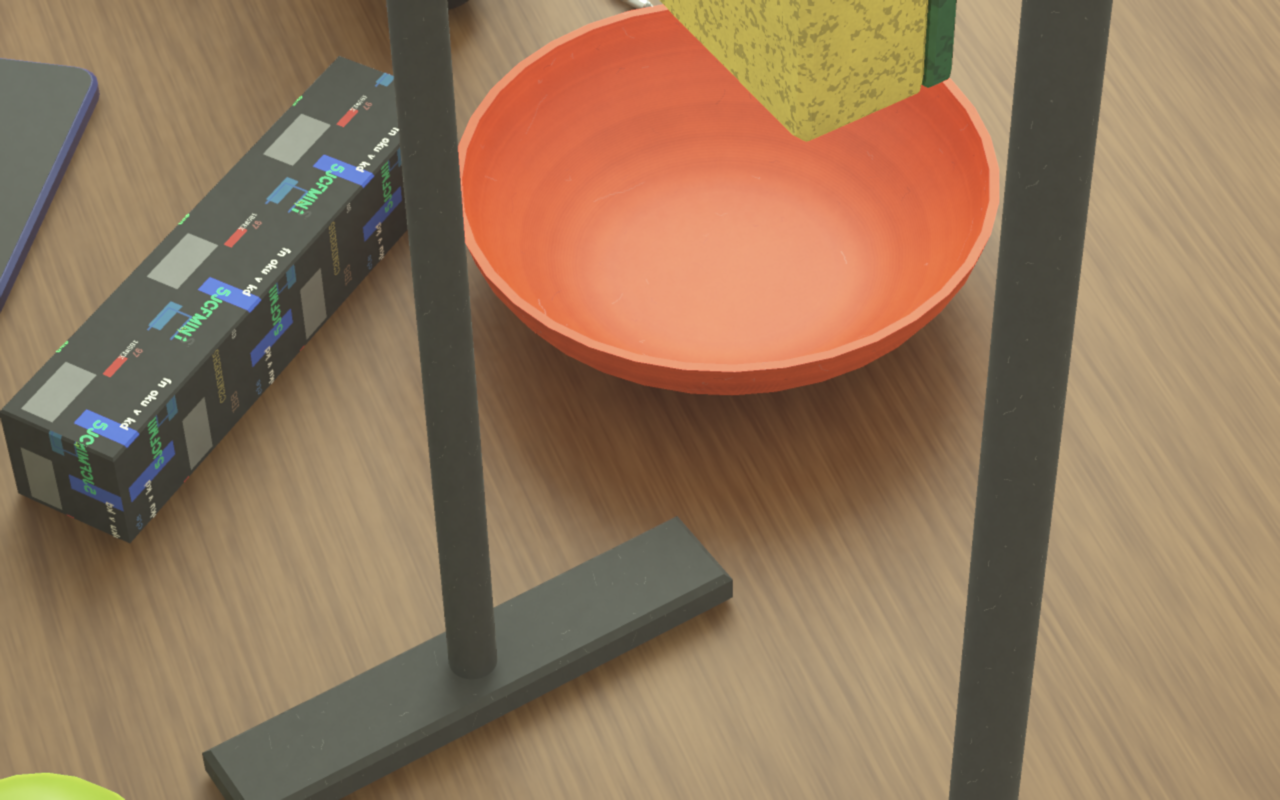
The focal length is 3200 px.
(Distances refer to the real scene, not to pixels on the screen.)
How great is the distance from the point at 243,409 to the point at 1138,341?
284 mm

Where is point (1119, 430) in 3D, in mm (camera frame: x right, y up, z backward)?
(149, -9, -992)

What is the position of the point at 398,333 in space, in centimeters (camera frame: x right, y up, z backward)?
(-7.7, 2.1, -102.6)

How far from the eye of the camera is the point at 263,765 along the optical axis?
2.932ft

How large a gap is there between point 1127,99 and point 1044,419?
557 millimetres

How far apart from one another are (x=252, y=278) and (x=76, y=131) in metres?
0.130

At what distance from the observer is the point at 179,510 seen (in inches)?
38.41

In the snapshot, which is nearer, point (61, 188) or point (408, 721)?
point (408, 721)

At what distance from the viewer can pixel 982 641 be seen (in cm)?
60.6

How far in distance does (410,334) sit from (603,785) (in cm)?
19.0

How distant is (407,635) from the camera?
3.086 feet

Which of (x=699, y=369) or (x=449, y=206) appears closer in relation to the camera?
(x=449, y=206)

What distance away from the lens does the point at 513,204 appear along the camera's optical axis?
3.408 feet

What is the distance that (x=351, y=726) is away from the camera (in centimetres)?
90.3

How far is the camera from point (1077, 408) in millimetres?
999

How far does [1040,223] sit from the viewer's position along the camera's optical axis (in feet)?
1.724

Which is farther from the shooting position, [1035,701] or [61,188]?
[61,188]

